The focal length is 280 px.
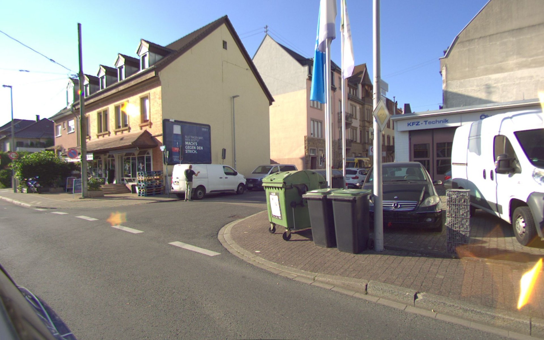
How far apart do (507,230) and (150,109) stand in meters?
18.6

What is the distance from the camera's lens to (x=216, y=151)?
2135cm

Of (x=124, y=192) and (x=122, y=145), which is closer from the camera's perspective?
(x=122, y=145)

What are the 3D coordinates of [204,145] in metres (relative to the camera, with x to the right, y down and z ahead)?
(-4.57, -1.66, 20.32)

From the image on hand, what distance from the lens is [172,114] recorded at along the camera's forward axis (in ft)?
60.3

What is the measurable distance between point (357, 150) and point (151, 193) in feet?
111

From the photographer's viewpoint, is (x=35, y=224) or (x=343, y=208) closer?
(x=343, y=208)

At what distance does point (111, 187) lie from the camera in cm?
2039

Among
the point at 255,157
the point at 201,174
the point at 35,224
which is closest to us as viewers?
the point at 35,224

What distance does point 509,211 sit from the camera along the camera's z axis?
5.39 metres

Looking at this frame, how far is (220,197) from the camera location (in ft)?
55.6

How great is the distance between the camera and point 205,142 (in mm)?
20412

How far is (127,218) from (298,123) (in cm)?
2514

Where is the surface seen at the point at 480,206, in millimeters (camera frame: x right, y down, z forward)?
(5113, 870, 6791)

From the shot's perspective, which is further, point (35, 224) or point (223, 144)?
point (223, 144)

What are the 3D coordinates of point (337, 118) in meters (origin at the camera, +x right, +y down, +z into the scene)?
(9.26, -6.62, 37.68)

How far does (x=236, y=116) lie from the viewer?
23.1 metres

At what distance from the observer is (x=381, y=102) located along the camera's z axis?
485cm

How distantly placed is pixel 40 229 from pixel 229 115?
1617 cm

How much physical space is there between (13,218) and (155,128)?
9231 mm

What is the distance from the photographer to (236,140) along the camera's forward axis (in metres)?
23.1

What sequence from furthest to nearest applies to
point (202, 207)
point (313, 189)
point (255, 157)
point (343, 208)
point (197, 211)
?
point (255, 157), point (202, 207), point (197, 211), point (313, 189), point (343, 208)

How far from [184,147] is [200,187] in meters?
4.43
